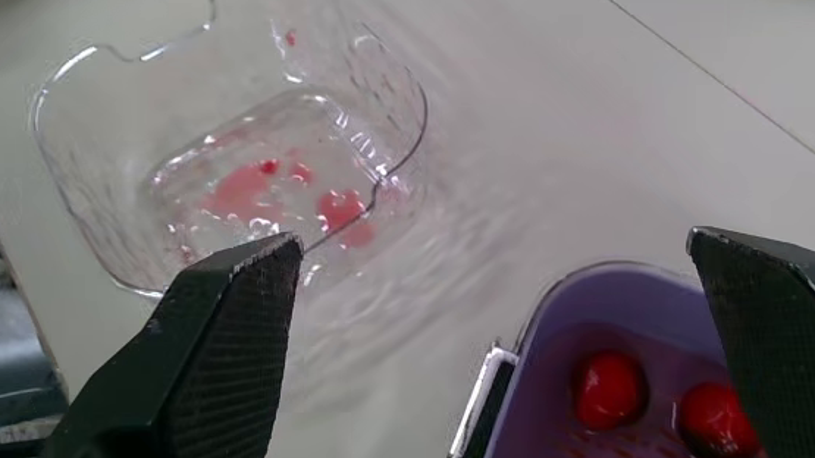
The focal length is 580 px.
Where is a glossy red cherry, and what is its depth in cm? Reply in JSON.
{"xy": [610, 385], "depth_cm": 23.1}
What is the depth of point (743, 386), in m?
0.085
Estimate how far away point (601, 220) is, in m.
0.309
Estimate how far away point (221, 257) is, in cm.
8.3
